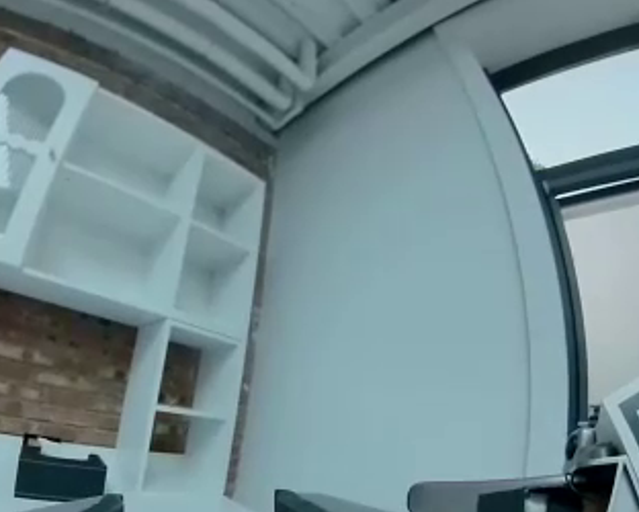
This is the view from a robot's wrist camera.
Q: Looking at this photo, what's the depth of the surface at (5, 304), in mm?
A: About 593 mm.
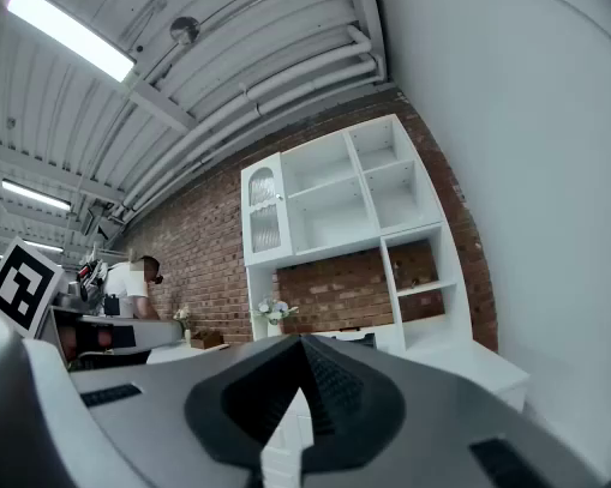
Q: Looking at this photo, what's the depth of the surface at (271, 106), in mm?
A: About 1257 mm.
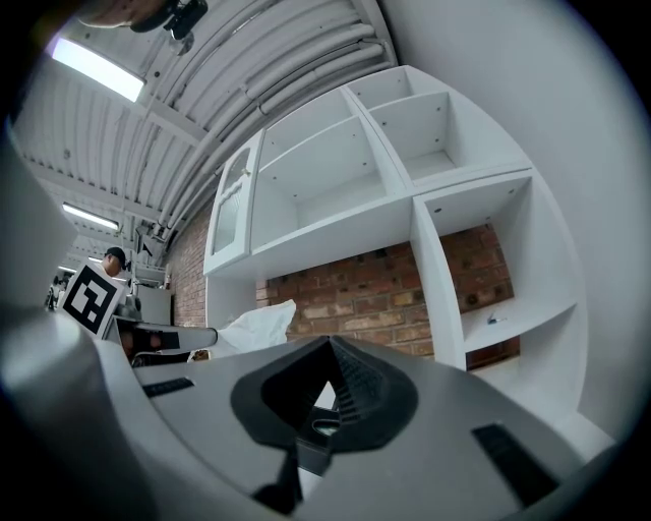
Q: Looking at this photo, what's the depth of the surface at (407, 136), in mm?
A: About 387 mm.
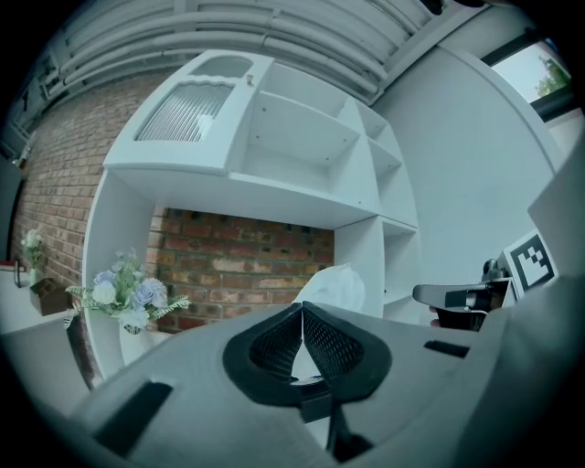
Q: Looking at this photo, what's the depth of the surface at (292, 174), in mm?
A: About 550 mm.
